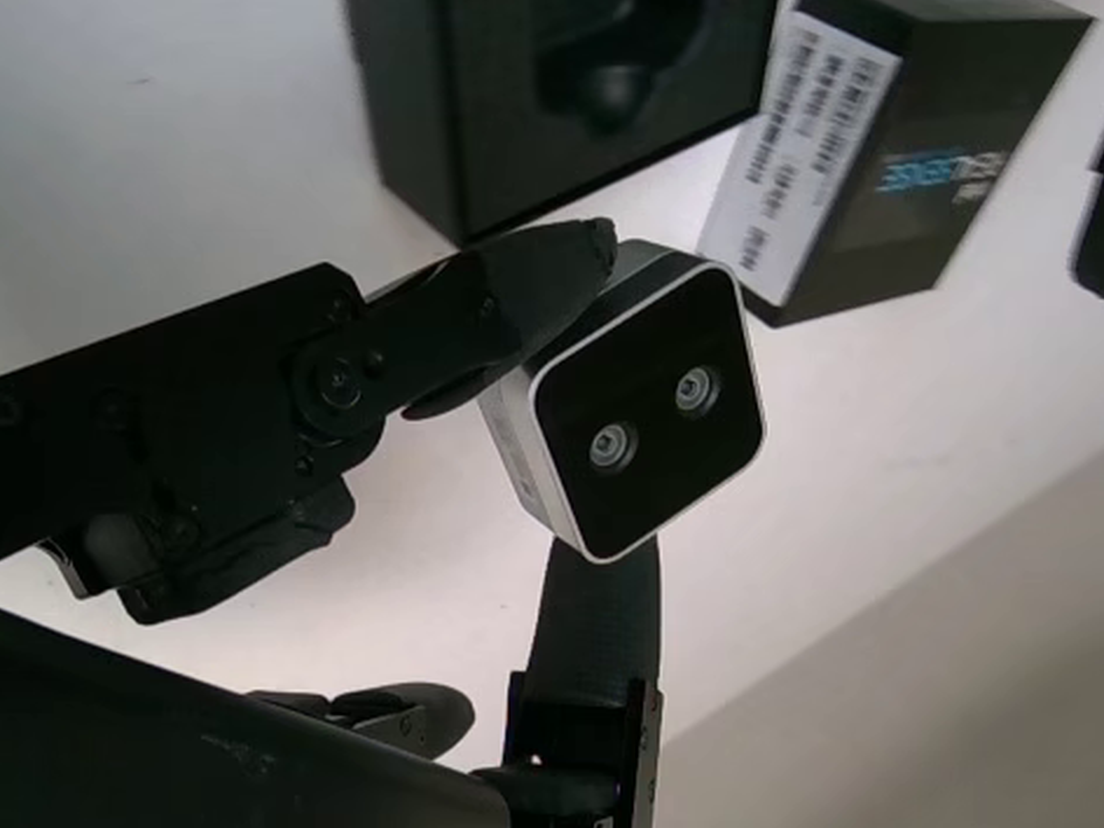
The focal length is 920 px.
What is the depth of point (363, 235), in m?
0.230
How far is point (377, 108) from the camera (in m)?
0.197
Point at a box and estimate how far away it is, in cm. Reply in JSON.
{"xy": [515, 101], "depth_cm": 17.5}
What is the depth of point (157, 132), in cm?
18.5
